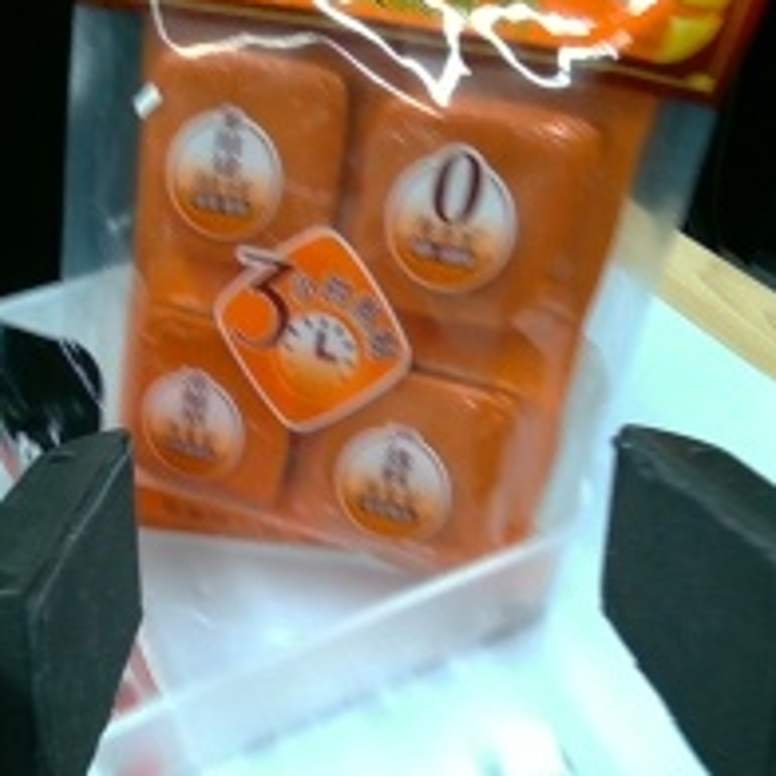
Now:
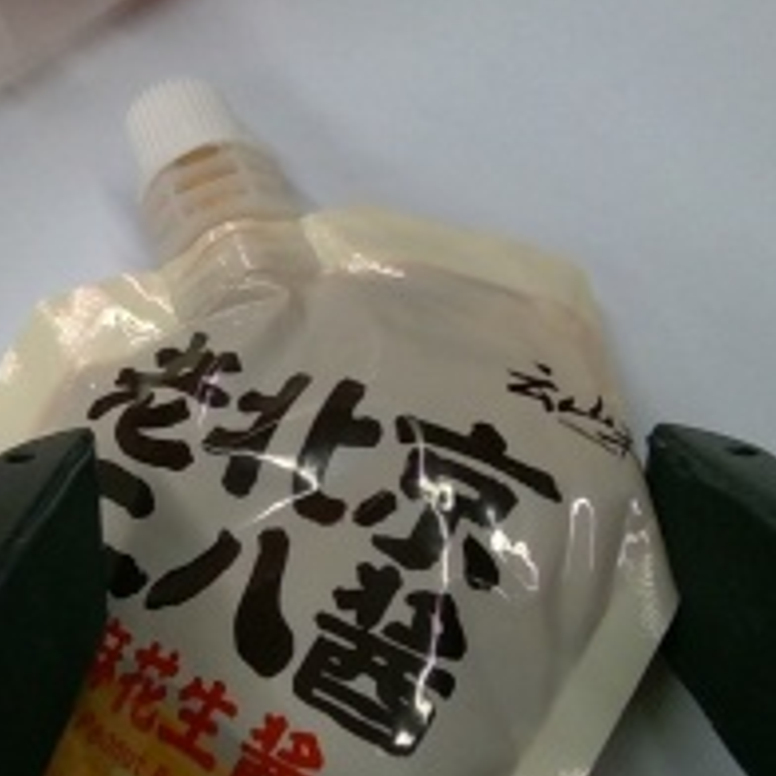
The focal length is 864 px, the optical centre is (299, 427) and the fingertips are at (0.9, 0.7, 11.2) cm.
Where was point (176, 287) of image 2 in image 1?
out of view
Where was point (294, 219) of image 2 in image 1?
out of view
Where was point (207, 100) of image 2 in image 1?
[552, 746]
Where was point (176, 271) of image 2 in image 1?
out of view
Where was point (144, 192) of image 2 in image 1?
out of view
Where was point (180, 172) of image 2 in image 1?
out of view
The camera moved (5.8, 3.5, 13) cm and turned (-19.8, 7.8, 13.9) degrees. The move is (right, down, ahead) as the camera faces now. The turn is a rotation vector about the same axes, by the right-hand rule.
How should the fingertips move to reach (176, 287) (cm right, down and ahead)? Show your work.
Match in image 1: out of view, so can't triangulate
Depth by eye ≈ 11.8 cm
Right of the camera = (x - centre x) * depth / focal length = (176 - 299) * 11.8 / 864 = -1.7 cm
Down from the camera = (y - centre y) * depth / focal length = (287 - 427) * 11.8 / 864 = -1.9 cm
From the fingertips = (right, down, depth) - fingertips = (-1.7, -1.9, 11.8) - (0.9, 0.7, 11.2) = (-2.6, -2.6, 0.6) cm
Between the fingers? no
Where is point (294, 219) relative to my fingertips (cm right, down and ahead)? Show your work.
Match in image 1: out of view, so can't triangulate
Depth by eye ≈ 12.3 cm
Right of the camera = (x - centre x) * depth / focal length = (294 - 299) * 12.3 / 864 = -0.1 cm
Down from the camera = (y - centre y) * depth / focal length = (219 - 427) * 12.3 / 864 = -3.0 cm
From the fingertips = (right, down, depth) - fingertips = (-0.1, -3.0, 12.3) - (0.9, 0.7, 11.2) = (-1.0, -3.7, 1.1) cm
Between the fingers? no
